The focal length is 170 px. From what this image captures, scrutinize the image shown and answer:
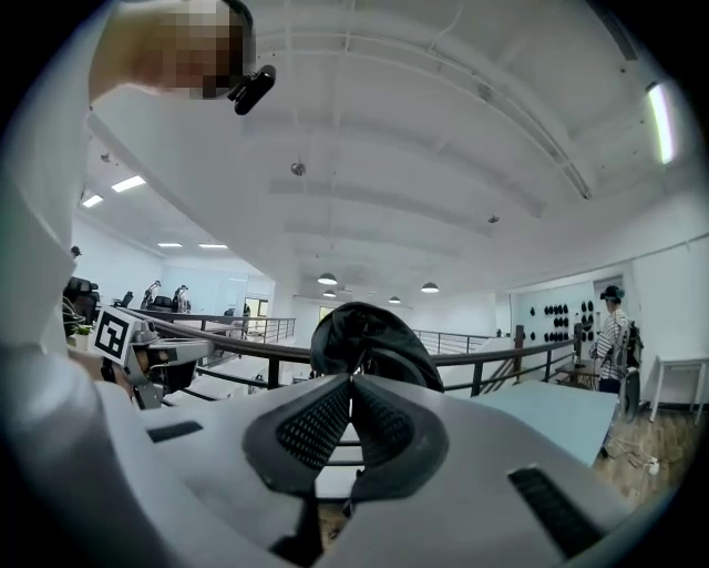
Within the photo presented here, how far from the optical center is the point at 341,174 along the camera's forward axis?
8.756ft

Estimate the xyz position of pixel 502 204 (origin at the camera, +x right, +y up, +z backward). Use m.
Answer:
(3.065, 1.770, -2.579)

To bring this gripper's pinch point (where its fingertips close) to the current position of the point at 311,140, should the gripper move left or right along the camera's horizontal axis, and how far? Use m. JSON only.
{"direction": "left", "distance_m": 0.616}

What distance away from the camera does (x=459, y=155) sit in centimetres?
188.5

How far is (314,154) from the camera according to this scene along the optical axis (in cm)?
221.2

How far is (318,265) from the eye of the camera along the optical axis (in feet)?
21.790

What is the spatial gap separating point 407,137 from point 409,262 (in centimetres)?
430.9

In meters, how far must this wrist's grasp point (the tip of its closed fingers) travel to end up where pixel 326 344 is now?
0.213

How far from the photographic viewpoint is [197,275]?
4.531 metres

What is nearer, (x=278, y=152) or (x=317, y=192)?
(x=278, y=152)

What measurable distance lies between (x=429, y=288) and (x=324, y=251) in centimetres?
353.6

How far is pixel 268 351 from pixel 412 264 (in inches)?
228.65

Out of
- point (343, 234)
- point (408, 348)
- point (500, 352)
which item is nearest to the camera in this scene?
point (408, 348)

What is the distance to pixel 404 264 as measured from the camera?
235.80 inches

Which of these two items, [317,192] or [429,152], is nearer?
[429,152]

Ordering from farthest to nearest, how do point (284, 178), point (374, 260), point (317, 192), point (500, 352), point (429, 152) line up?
1. point (374, 260)
2. point (317, 192)
3. point (284, 178)
4. point (429, 152)
5. point (500, 352)

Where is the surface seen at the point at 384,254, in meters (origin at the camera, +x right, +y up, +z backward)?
(1.017, 1.179, -5.456)

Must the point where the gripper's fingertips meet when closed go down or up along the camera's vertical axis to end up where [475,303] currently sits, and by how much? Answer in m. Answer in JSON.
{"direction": "down", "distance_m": 0.358}

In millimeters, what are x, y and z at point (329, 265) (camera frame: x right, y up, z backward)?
(-983, 964, -6554)

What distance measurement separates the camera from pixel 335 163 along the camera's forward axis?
7.838 feet

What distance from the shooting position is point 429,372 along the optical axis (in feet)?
0.972

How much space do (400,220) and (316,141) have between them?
2534mm

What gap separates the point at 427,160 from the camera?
2.111 meters

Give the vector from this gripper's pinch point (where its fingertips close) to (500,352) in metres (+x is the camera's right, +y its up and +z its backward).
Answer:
(1.195, -0.453, -0.959)

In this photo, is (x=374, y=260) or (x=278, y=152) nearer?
(x=278, y=152)

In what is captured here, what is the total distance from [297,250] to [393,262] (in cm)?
341.2

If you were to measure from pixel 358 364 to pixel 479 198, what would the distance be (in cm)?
393.3
